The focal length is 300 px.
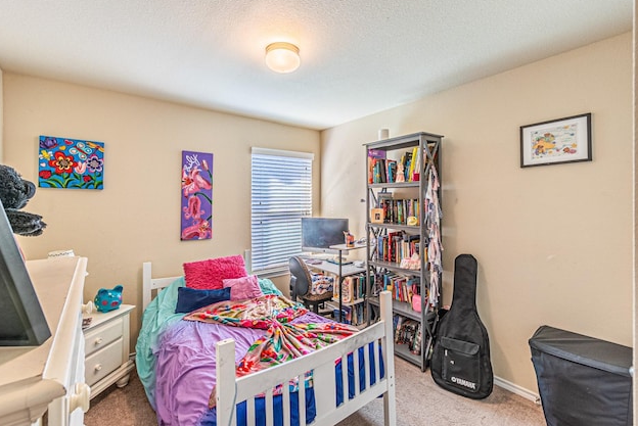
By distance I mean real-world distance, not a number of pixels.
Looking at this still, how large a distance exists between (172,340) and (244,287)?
827 millimetres

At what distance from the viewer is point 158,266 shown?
2903 millimetres

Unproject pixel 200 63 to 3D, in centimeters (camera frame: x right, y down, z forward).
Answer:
(-86, -109, 214)

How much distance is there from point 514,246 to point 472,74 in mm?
1409

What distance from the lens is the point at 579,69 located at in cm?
198

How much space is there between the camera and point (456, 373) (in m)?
2.29

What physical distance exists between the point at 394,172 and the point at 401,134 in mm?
505

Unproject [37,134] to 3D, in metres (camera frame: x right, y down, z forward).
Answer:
(-2.24, -0.63, 2.33)

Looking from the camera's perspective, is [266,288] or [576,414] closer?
[576,414]

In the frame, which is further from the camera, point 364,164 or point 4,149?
point 364,164

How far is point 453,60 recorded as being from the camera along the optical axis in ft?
7.03

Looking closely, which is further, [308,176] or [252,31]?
[308,176]

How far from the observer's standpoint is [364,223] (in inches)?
140

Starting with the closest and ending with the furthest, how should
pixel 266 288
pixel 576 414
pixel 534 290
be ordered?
pixel 576 414 → pixel 534 290 → pixel 266 288

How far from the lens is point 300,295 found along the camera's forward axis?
3.13 meters

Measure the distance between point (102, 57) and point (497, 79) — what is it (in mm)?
2957

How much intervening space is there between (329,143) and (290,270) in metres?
1.84

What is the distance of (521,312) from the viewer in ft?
7.47

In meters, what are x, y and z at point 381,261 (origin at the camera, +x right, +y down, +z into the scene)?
(0.65, 0.49, 3.04)

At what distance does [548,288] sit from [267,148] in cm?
305

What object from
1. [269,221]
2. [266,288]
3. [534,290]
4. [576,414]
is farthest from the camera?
[269,221]

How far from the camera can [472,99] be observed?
99.4 inches

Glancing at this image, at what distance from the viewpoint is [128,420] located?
202 cm
